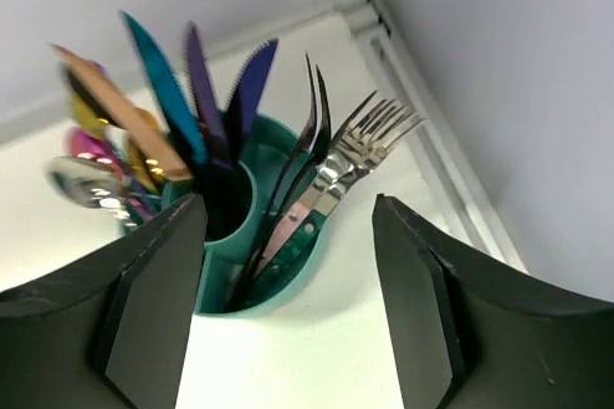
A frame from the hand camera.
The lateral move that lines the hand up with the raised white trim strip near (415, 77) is 5.0 inches to the right.
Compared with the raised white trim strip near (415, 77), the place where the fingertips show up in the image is lower.
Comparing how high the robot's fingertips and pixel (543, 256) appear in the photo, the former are higher.
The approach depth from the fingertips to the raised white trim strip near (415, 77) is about 11.3 inches.
